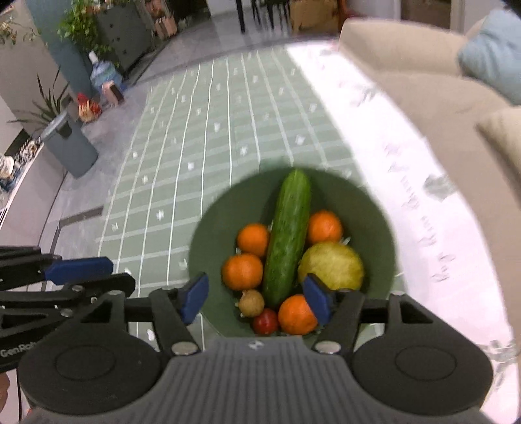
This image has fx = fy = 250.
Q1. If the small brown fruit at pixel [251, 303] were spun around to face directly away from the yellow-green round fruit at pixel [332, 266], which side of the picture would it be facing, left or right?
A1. left

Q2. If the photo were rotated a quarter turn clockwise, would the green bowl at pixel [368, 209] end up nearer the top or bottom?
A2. bottom

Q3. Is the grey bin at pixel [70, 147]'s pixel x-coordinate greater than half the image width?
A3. no

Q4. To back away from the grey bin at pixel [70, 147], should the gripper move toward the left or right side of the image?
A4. right

